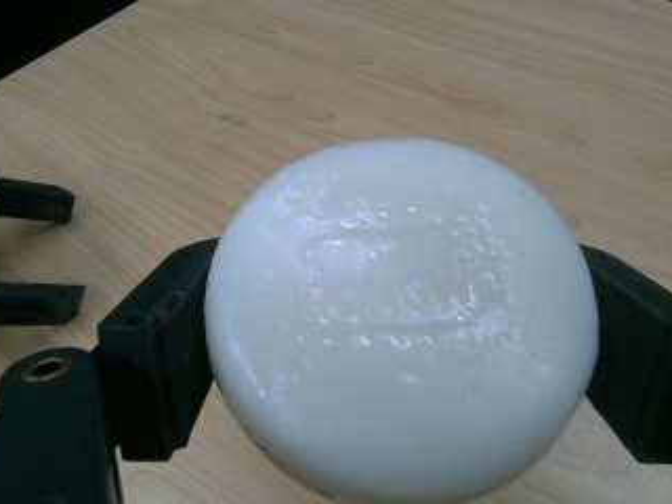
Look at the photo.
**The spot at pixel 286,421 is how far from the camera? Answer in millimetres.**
Roughly 65mm.

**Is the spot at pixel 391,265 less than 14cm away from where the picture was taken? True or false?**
True.

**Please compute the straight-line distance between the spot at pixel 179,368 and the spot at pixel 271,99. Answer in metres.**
Roughly 0.291m.

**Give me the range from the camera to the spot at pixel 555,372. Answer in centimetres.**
Roughly 6.6cm.

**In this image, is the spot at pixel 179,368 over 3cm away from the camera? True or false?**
True.

